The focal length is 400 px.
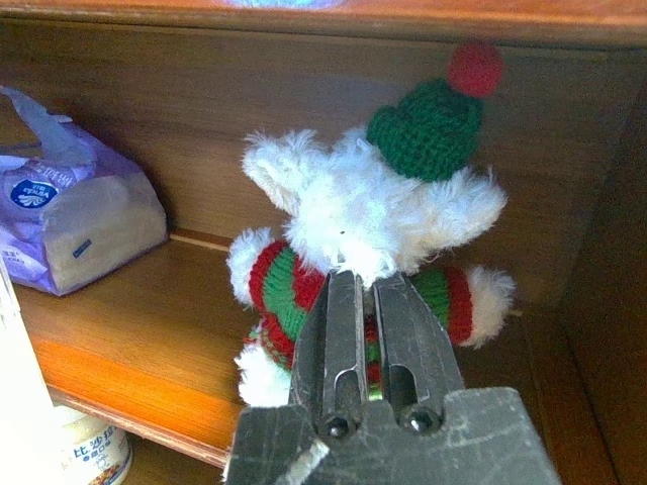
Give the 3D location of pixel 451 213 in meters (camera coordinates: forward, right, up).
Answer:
(0.133, 0.044, 0.010)

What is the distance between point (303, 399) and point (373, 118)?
106 millimetres

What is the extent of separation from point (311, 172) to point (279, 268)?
0.04m

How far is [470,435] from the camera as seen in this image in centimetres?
5.9

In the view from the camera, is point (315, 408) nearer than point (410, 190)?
Yes

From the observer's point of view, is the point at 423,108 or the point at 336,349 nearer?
the point at 336,349

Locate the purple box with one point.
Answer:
[70, 222]

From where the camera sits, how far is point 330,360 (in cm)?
7.6

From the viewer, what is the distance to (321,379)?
74 mm

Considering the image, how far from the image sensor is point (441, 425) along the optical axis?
61mm

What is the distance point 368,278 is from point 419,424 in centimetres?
5.1

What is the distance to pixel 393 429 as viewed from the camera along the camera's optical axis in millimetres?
61

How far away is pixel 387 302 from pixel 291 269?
0.06 m

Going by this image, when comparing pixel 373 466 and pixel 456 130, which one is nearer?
pixel 373 466

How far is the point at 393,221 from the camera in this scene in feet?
0.42

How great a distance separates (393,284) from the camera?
0.10 meters

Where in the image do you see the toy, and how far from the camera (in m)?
(363, 211), 0.128 m

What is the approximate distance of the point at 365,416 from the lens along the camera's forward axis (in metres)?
0.06

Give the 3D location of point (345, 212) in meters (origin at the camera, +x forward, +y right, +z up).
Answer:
(0.127, 0.008, 0.010)
